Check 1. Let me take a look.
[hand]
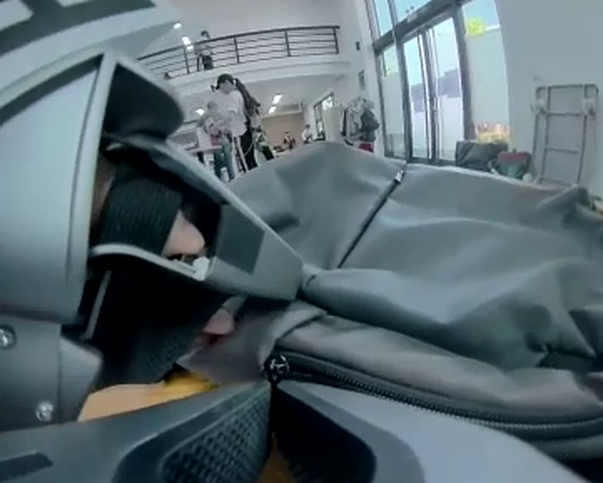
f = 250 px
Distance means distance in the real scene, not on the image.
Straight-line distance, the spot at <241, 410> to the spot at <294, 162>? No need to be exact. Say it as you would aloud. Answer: Twenty-six centimetres
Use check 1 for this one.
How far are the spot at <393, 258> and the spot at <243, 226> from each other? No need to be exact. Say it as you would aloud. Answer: Twelve centimetres
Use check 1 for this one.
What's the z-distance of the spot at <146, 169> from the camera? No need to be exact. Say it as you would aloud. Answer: Eight centimetres
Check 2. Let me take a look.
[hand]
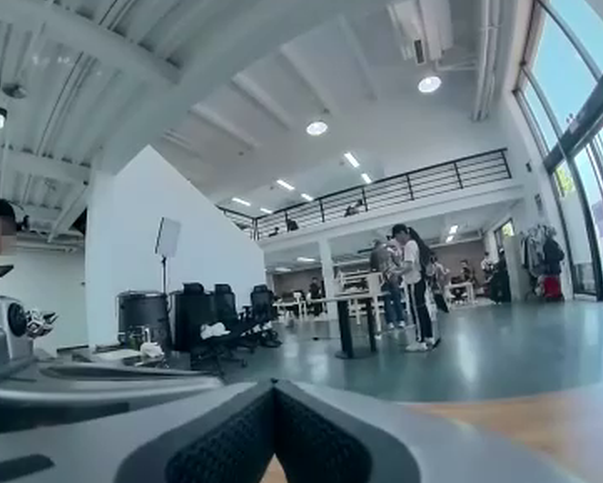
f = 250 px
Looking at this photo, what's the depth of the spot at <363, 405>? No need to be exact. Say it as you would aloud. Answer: Eight centimetres
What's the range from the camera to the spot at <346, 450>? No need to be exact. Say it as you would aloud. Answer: Six centimetres
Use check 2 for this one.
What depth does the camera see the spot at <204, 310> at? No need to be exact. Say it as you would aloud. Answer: Three hundred fourteen centimetres
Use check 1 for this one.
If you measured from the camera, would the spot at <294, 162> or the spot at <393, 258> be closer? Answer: The spot at <393, 258>
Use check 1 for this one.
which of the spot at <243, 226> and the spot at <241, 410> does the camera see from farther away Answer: The spot at <243, 226>
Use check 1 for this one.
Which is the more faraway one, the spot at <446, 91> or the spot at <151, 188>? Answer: The spot at <446, 91>
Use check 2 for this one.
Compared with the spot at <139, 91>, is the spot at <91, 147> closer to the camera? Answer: No
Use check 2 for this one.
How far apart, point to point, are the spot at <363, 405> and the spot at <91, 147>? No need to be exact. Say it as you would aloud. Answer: Three hundred twenty-three centimetres
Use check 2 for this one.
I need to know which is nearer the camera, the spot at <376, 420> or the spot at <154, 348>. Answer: The spot at <376, 420>
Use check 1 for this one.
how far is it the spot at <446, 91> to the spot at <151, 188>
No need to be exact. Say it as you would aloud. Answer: Four hundred forty-five centimetres
